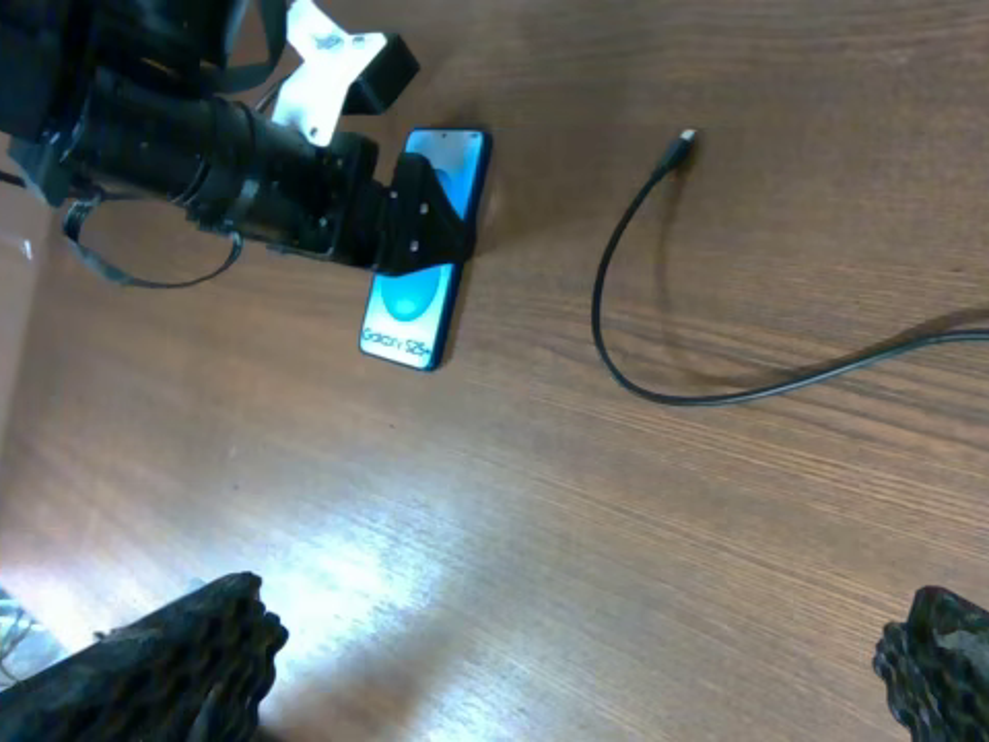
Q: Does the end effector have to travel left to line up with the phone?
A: yes
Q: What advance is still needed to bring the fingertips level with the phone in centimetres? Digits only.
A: 34.3
